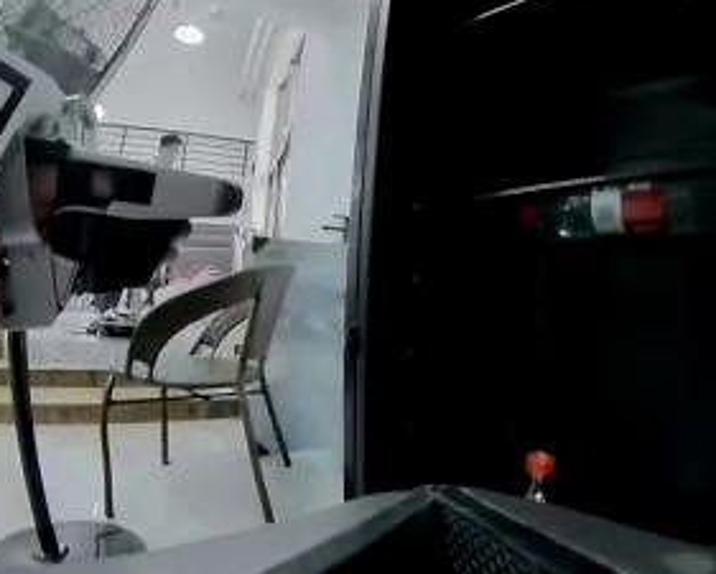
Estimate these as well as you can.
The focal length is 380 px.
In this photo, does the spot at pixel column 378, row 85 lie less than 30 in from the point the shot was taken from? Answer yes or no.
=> Yes.
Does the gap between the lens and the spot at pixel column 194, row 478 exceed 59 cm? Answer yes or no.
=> Yes.
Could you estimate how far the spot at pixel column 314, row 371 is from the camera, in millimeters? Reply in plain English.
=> The range from the camera to the spot at pixel column 314, row 371 is 1477 mm.
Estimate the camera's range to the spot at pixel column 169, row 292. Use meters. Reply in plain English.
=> The depth of the spot at pixel column 169, row 292 is 2.104 m.
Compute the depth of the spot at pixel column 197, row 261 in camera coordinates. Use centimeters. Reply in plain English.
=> The range from the camera to the spot at pixel column 197, row 261 is 287.7 cm.
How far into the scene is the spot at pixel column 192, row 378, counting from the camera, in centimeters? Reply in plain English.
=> The distance between the lens and the spot at pixel column 192, row 378 is 92.6 cm.
